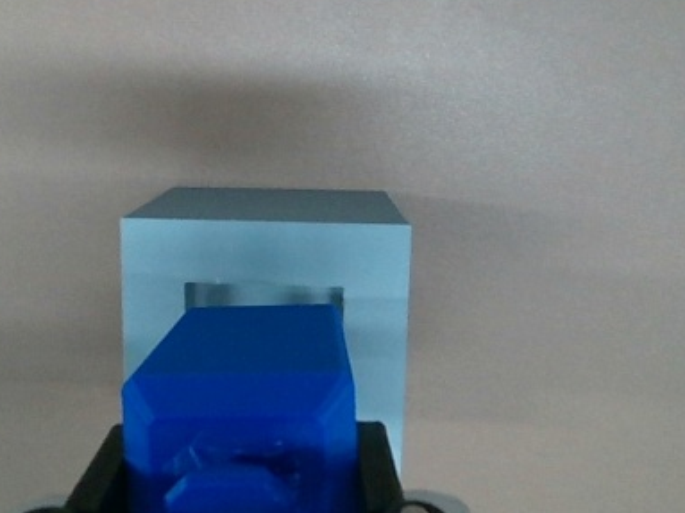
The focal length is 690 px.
Q: The spot at x=355, y=476 to the spot at x=487, y=426, how far?
Options: 39.2 cm | 13.7 cm | 19.4 cm | 27.6 cm
A: 19.4 cm
Q: How far away from the viewer does the spot at x=245, y=367 sit?
Options: 14.3 cm | 29.1 cm | 20.4 cm | 10.1 cm
A: 14.3 cm
Q: depth from camera for the spot at x=29, y=311
Options: 13.8 cm | 6.5 cm | 29.3 cm
A: 29.3 cm
Q: Depth of the spot at x=265, y=15 from the viewer?
Options: 14.4 cm | 27.5 cm | 52.8 cm | 101.2 cm
A: 27.5 cm
Q: The spot at x=346, y=242 and the spot at x=160, y=210: distance?
Options: 3.8 cm | 6.5 cm
A: 6.5 cm
Q: Is the spot at x=160, y=210 set back farther from the camera than the spot at x=355, y=476?
Options: No | Yes
A: Yes
Q: the depth at the spot at x=346, y=242?
Options: 21.7 cm | 13.7 cm
A: 21.7 cm
